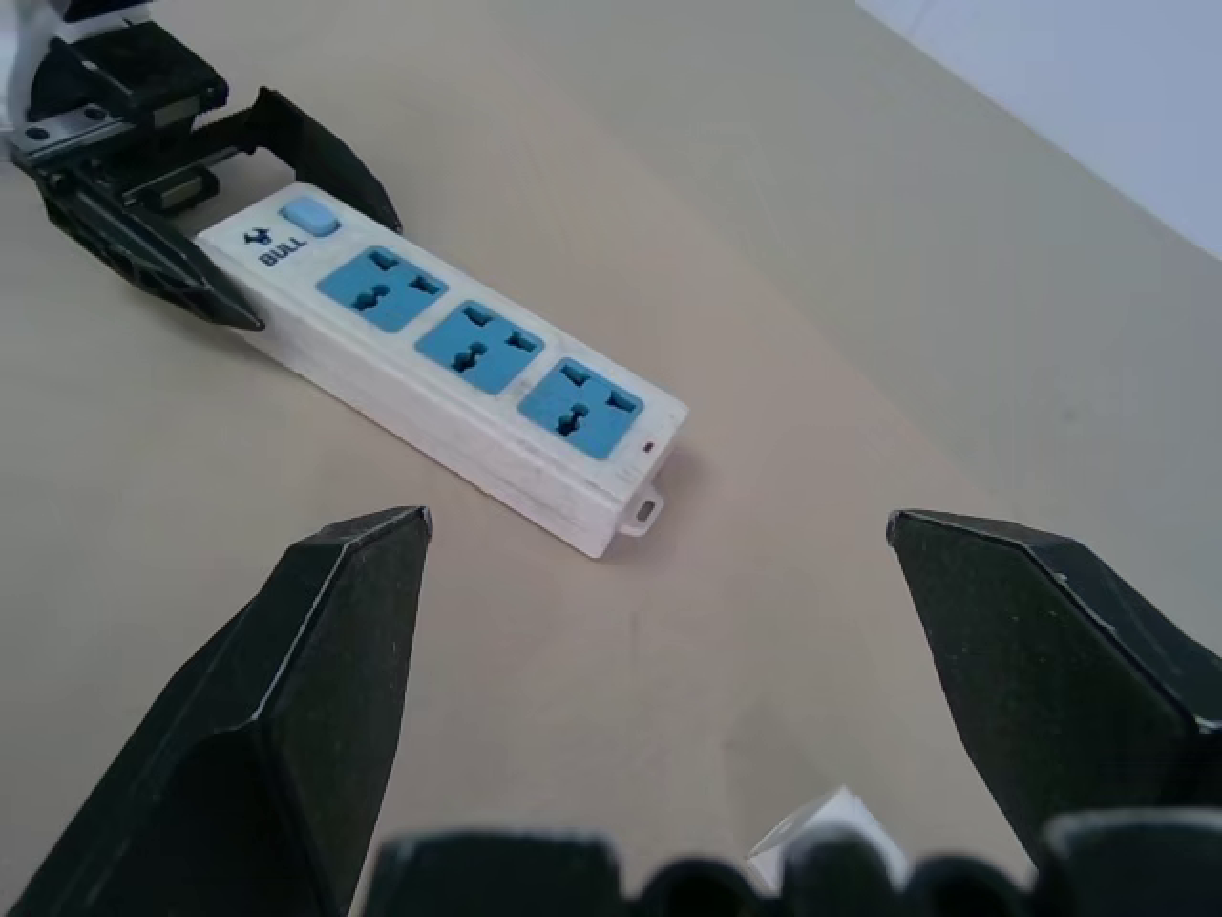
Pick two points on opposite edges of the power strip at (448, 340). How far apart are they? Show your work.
Actual size: about 6.4 cm
Opposite edges: (393, 433), (481, 286)
Size in the image = sqrt((481 - 393)^2 + (433 - 286)^2) = 171 px
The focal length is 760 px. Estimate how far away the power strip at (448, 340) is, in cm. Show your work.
Depth = focal length * actual size / size in the image = 760 * 6.4 / 171 = 28.4 cm
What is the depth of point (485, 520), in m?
0.263
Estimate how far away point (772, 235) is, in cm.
42.0
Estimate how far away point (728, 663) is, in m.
0.255
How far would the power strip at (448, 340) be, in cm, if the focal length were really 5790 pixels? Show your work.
Depth = focal length * actual size / size in the image = 5790 * 6.4 / 171 = 216.7 cm
